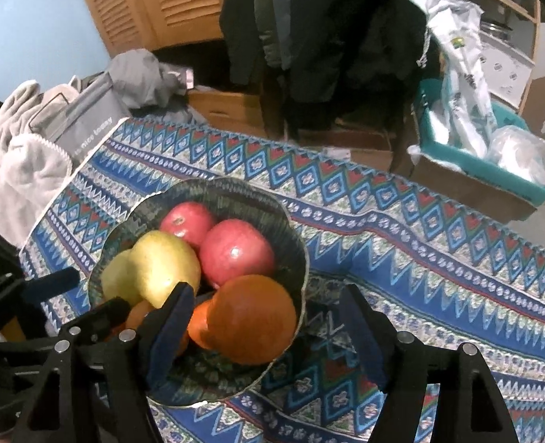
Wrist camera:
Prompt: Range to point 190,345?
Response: Around 21.6 centimeters.

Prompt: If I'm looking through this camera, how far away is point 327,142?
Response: Maybe 65.6 centimeters.

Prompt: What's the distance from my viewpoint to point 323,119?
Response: It's about 73.7 centimeters away.

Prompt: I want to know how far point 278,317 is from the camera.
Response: Close to 15.0 centimeters.

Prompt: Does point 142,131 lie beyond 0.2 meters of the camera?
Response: yes

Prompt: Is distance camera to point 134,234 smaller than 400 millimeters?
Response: yes

